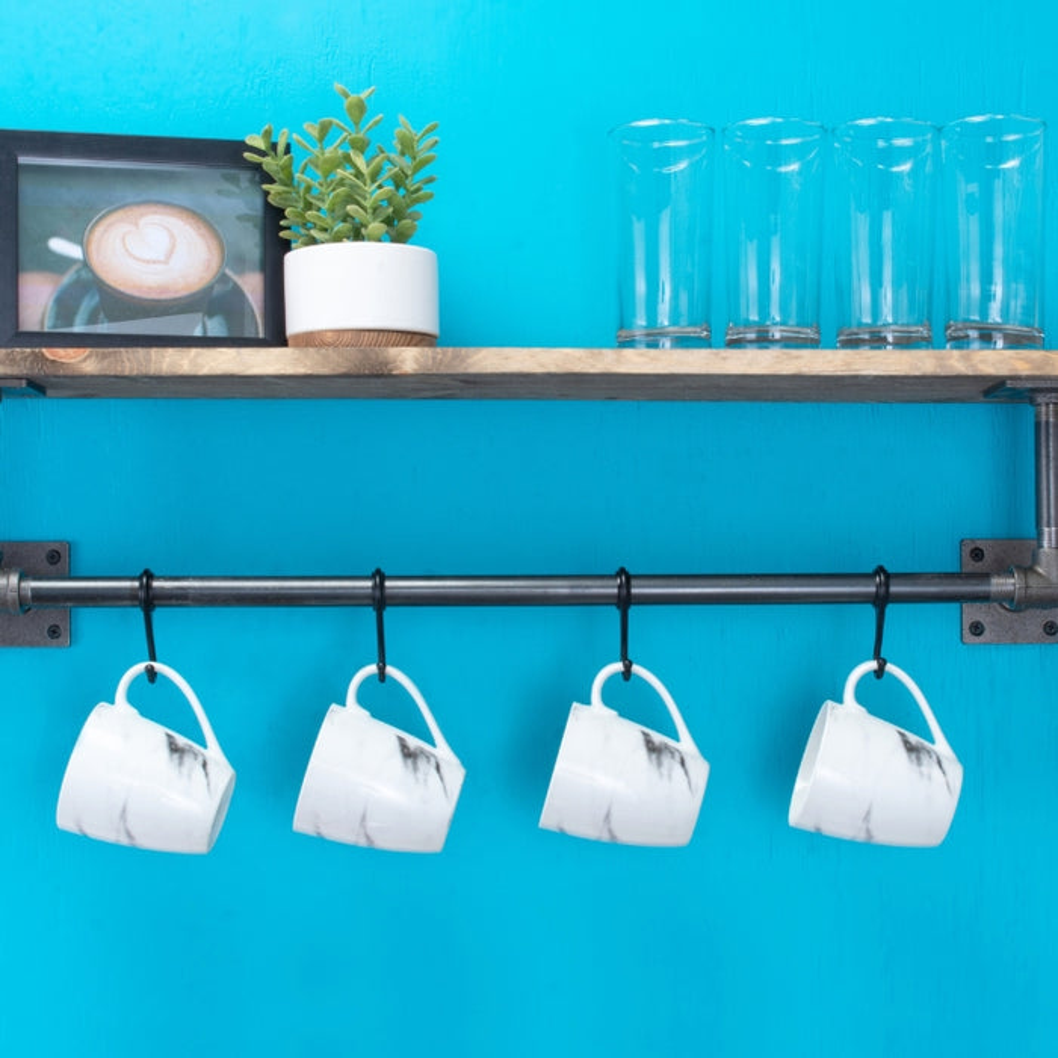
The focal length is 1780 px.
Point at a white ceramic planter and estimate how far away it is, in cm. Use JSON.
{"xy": [361, 295], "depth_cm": 109.3}
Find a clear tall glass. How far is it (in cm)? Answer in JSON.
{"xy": [995, 230], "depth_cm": 114.8}
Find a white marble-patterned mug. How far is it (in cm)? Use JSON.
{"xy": [145, 777], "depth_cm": 113.0}
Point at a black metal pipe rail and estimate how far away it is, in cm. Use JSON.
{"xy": [502, 588], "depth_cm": 118.3}
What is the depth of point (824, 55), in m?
1.27
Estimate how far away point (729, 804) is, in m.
1.27
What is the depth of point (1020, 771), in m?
1.28
